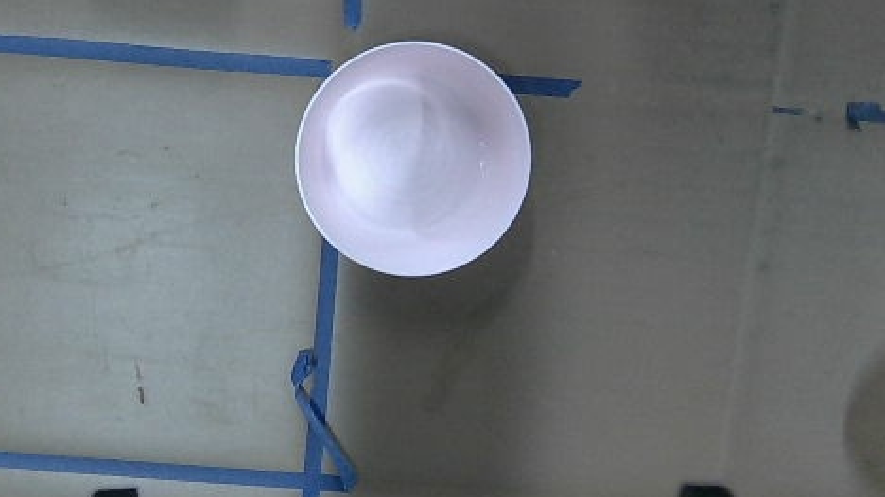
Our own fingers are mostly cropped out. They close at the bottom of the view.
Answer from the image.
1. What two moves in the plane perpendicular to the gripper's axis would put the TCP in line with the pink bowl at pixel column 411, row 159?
0.9 in to the right, 1.4 in up
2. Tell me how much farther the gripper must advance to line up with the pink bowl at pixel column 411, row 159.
about 12.9 in
